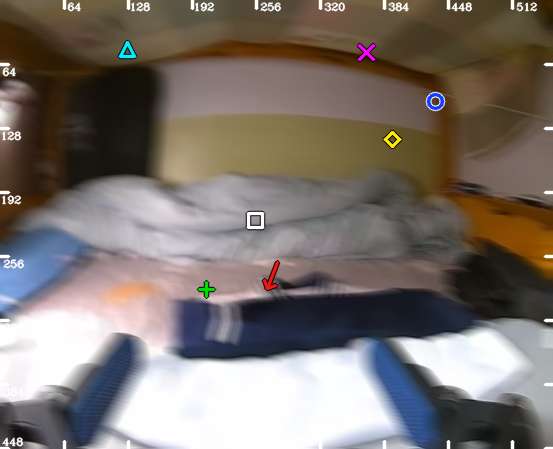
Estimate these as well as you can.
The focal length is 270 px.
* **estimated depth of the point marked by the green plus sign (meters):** 0.645
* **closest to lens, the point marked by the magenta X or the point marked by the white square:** point marked by the white square
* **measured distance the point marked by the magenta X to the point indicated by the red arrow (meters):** 1.111
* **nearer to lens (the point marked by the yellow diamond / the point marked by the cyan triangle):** point marked by the cyan triangle
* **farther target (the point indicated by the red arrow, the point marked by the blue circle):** point marked by the blue circle
